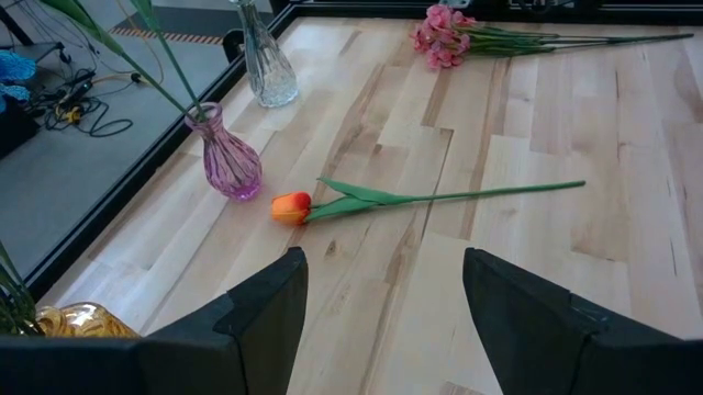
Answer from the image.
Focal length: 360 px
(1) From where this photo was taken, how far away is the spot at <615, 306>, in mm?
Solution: 285 millimetres
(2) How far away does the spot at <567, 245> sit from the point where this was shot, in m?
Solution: 0.324 metres
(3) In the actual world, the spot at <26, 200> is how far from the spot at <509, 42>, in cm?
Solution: 226.6 centimetres
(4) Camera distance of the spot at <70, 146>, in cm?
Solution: 200.8 centimetres
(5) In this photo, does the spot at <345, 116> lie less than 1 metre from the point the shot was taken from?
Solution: yep
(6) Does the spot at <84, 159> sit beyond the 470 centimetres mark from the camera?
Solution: nope
